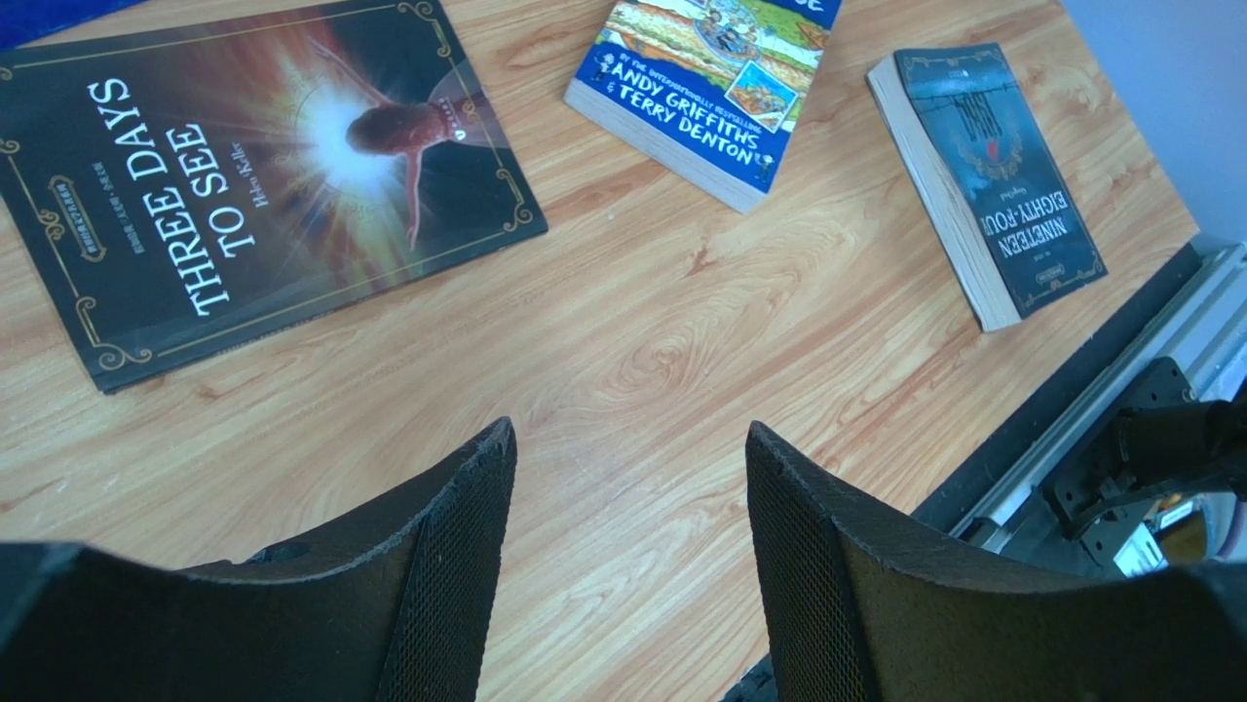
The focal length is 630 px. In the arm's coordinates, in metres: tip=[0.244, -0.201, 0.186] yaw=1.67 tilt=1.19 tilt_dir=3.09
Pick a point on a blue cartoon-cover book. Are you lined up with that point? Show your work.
Blue cartoon-cover book: pixel (703, 64)
Where the gripper would land if it went straight down: (506, 491)
Offset right in the picture ≈ 0.097 m
Offset up in the picture ≈ 0.256 m
Picture right, in the arm's axes = (cos(yaw), sin(yaw)) = (cos(1.67), sin(1.67)) = (-0.099, 0.995)
Picture up, in the arm's axes = (-sin(yaw), cos(yaw)) = (-0.995, -0.099)
Move = offset right · picture right + offset up · picture up = 0.097 · (-0.099, 0.995) + 0.256 · (-0.995, -0.099) = (-0.264, 0.071) m
New position = tip + move = (0.244, -0.201) + (-0.264, 0.071) = (-0.020, -0.130) m
Distance to move = √((-0.264)² + 0.071²) = 0.273 m
Lined up (within 0.02 m)? 0.273 ≥ 0.02, so no
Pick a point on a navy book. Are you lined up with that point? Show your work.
Navy book: pixel (257, 162)
Where the gripper would land if it went straight down: (506, 491)
Offset right in the picture ≈ -0.128 m
Offset up in the picture ≈ 0.143 m
Picture right, in the arm's axes = (cos(yaw), sin(yaw)) = (cos(1.67), sin(1.67)) = (-0.099, 0.995)
Picture up, in the arm's axes = (-sin(yaw), cos(yaw)) = (-0.995, -0.099)
Move = offset right · picture right + offset up · picture up = -0.128 · (-0.099, 0.995) + 0.143 · (-0.995, -0.099) = (-0.130, -0.142) m
New position = tip + move = (0.244, -0.201) + (-0.130, -0.142) = (0.114, -0.343) m
Distance to move = √((-0.130)² + (-0.142)²) = 0.193 m
Lined up (within 0.02 m)? 0.193 ≥ 0.02, so no
